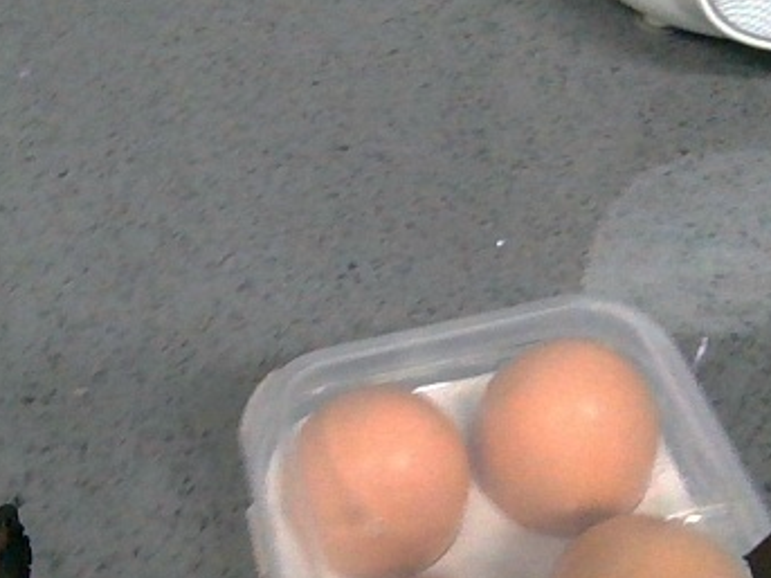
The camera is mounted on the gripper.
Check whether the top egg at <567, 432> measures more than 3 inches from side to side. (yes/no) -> no
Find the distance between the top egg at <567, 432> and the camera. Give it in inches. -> roughly 7.6 inches
